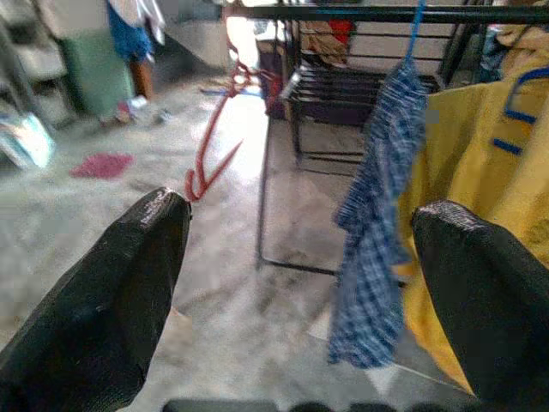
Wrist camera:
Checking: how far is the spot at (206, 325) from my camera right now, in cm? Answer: It's roughly 101.8 cm from the lens.
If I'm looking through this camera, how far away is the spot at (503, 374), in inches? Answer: Somewhere near 2.7 in.
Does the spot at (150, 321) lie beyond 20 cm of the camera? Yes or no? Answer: no
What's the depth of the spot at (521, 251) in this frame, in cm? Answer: Estimated at 7.1 cm.
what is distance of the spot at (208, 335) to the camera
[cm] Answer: About 99.3 cm.
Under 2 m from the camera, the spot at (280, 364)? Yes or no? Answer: yes
